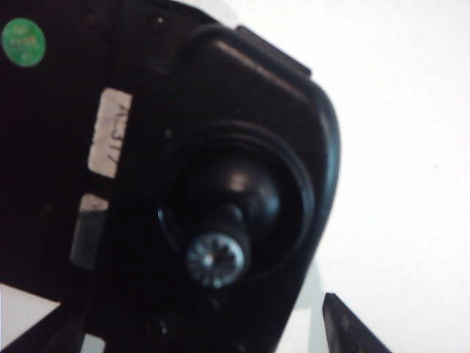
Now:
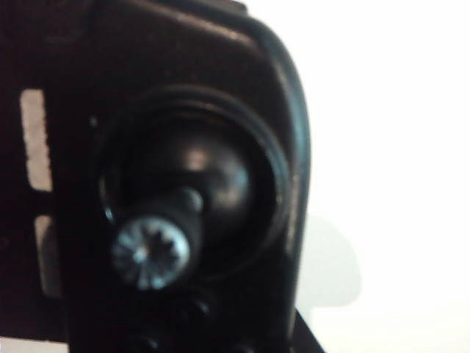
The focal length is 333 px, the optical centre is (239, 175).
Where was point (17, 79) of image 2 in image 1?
moved
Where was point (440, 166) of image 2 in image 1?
out of view
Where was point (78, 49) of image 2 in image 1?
moved
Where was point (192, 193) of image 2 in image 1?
moved
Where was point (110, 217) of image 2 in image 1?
moved
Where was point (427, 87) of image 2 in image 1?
out of view
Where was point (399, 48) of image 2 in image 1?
out of view
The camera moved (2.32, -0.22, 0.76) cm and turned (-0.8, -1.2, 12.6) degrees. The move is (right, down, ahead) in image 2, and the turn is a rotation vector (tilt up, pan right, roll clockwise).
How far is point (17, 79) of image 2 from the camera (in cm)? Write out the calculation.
Same point in image 1: it moved, so can't triangulate
Depth by eye ~ 6.1 cm
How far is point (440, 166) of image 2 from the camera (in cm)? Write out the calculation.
Same point in image 1: out of view, so can't triangulate
Depth by eye ~ 8.8 cm
